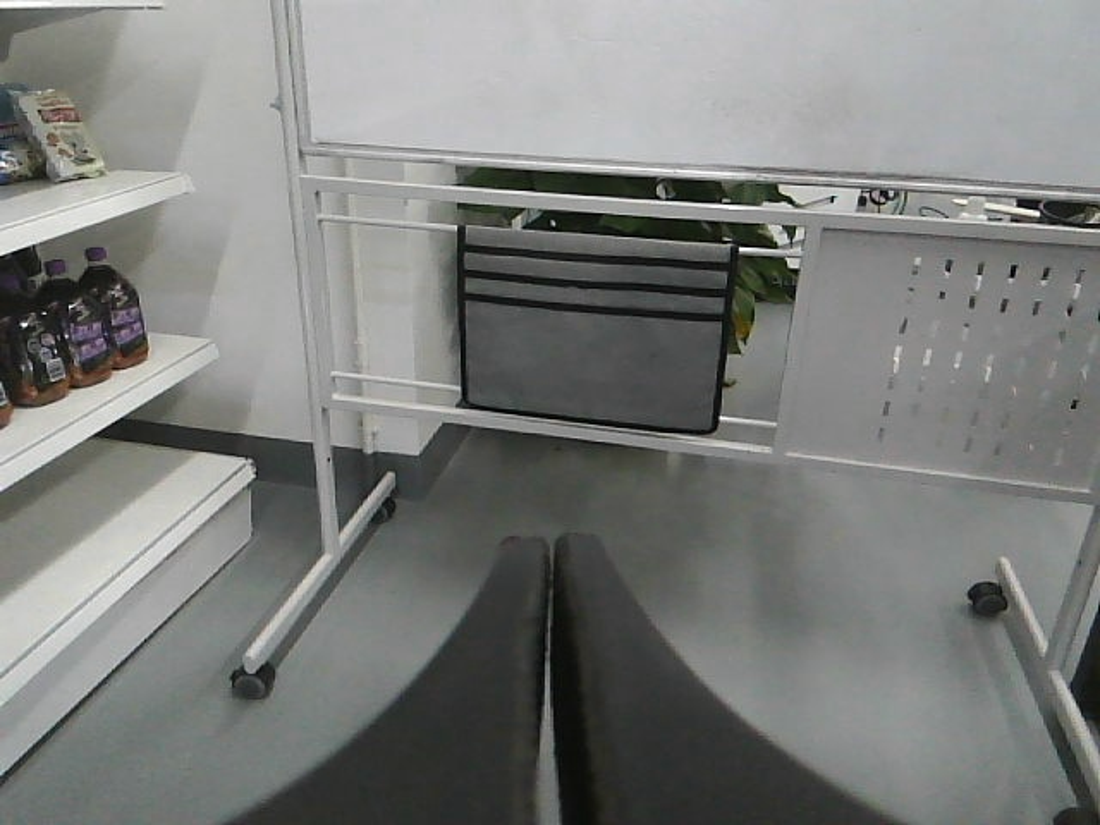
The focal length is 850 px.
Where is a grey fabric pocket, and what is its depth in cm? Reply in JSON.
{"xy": [586, 327], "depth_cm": 126.0}
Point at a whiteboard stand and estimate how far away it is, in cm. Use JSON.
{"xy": [946, 353], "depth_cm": 116.6}
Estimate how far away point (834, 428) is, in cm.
124.6
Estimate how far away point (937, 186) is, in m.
1.071
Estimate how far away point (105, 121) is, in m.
1.716
